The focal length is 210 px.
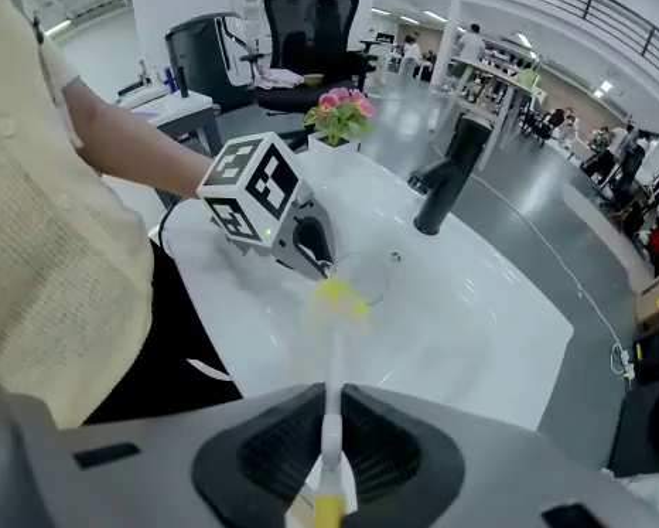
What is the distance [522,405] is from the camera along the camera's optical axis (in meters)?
0.173

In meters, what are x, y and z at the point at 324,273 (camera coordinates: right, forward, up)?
(-0.007, 0.301, -0.014)

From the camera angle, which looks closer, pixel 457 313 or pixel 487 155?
pixel 457 313

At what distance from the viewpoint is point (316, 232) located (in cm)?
29.6

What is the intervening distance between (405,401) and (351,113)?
38.5 centimetres

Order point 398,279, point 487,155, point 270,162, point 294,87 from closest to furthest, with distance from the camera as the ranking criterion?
point 270,162 → point 398,279 → point 294,87 → point 487,155

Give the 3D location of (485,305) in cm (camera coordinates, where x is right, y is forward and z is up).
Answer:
(22.5, 26.0, -5.6)

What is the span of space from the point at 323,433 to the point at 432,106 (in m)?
3.596

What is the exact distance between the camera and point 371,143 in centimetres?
170.1

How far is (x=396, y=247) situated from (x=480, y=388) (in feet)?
0.766

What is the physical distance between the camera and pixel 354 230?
0.349 metres

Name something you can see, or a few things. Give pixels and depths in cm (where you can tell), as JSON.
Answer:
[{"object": "bristles", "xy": [338, 297]}, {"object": "brush", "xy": [331, 414], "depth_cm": 9.1}]

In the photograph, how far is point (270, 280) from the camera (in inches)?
10.75

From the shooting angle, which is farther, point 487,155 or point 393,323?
point 487,155

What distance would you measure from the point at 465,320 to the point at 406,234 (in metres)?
0.160

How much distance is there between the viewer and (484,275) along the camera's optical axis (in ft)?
0.925

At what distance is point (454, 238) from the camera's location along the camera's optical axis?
0.317m

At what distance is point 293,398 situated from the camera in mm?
84
